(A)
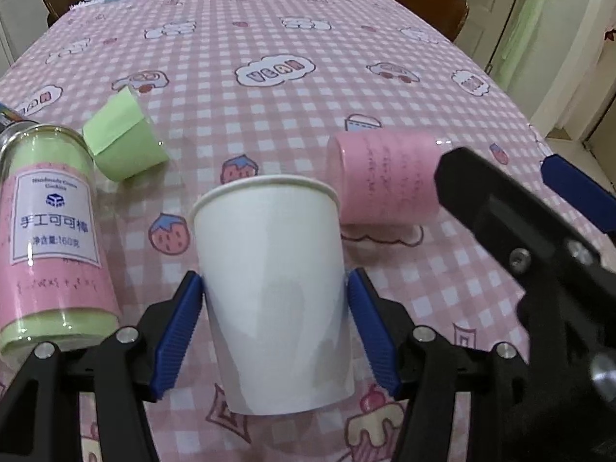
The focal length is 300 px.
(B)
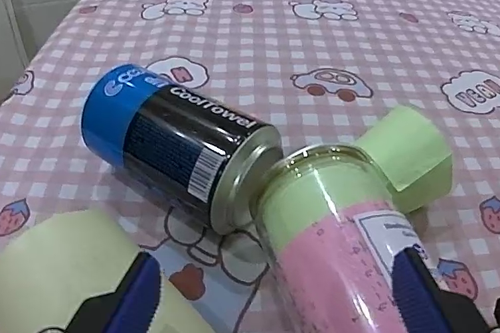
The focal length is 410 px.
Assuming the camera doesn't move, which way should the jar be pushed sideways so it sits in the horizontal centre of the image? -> Left
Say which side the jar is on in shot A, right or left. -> Left
